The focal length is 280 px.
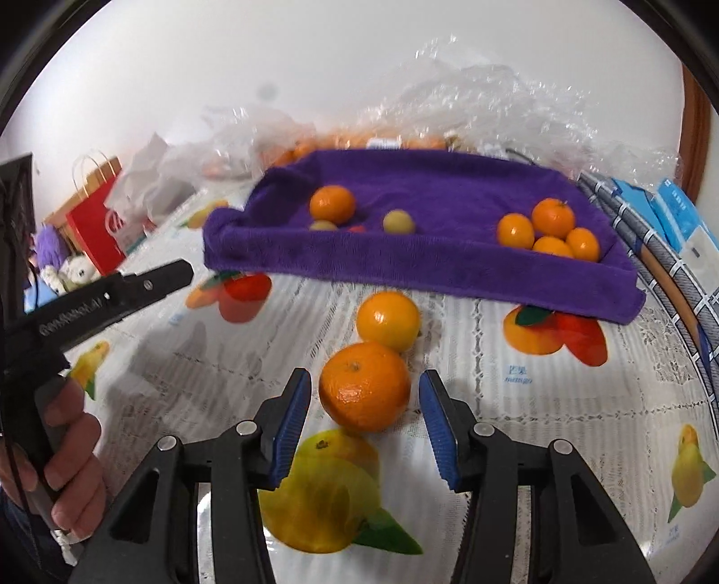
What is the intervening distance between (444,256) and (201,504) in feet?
0.64

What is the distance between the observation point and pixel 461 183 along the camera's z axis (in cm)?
29.0

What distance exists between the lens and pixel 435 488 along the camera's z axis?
10.0cm

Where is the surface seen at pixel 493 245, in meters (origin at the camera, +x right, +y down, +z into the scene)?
(0.078, -0.036, 0.153)

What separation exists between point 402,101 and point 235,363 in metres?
0.44

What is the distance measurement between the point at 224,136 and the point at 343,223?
208mm

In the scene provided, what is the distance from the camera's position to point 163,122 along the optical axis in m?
0.44

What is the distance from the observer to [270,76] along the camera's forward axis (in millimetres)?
362

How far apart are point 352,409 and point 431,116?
1.391ft

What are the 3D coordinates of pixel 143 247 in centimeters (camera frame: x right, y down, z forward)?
(-31.0, -8.2, 28.9)

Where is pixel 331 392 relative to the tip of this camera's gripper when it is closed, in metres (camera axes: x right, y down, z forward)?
(-0.015, -0.001, -0.020)

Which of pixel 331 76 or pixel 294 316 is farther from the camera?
pixel 331 76

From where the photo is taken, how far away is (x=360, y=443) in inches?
4.70

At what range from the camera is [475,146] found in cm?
30.8

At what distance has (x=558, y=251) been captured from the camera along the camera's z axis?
0.16 metres

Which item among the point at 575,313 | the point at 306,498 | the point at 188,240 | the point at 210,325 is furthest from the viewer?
the point at 188,240

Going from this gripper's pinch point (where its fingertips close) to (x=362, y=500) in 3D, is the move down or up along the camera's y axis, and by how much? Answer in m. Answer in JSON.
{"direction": "down", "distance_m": 0.048}

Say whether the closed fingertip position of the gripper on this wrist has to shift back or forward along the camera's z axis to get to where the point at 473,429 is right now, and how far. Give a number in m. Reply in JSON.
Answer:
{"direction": "back", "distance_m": 0.055}

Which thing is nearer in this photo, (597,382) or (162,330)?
(597,382)

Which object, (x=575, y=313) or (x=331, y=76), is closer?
(x=575, y=313)

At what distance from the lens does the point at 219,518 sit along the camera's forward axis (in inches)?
1.58

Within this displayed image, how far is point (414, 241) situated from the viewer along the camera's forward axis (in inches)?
6.40

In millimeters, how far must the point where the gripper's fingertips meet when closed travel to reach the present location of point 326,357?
35

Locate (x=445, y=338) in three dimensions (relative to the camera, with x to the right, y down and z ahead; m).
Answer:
(0.047, 0.020, 0.156)

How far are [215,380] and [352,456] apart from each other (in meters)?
0.10

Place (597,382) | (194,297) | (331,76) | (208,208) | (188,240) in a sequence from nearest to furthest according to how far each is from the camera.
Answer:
(597,382)
(194,297)
(188,240)
(208,208)
(331,76)

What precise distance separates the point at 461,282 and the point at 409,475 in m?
0.12
